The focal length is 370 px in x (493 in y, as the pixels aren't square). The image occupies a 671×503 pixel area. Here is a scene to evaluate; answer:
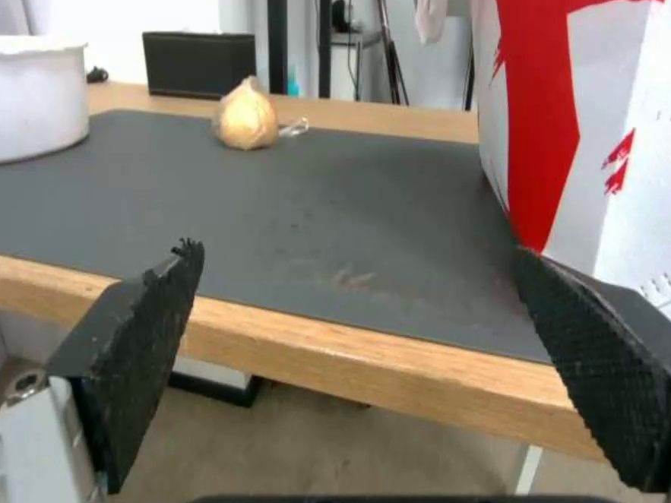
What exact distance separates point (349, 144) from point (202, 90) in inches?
16.08

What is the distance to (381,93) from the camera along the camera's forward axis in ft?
9.309

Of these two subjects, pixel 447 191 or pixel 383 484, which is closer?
pixel 447 191

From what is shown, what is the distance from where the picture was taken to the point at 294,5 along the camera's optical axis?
1.178 m

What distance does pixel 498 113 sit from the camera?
0.876ft

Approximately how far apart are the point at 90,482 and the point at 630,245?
0.800 ft

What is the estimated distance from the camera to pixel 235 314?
23.4cm

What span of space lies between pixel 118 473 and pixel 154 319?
0.027 metres

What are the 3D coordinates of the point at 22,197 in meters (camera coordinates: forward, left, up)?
(0.354, 0.306, 0.040)

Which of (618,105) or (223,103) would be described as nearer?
(618,105)

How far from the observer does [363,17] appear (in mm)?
2563

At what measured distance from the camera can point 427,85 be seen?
282.5 centimetres

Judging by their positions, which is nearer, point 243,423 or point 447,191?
point 447,191

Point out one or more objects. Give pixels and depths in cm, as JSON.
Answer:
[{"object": "bag", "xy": [593, 110], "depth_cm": 19.3}]

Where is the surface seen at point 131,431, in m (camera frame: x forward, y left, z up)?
(0.080, 0.045, -0.030)

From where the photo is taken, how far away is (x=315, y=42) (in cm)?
140.4

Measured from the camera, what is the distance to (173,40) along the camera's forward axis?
74.3cm

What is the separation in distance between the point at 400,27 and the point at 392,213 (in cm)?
270.8
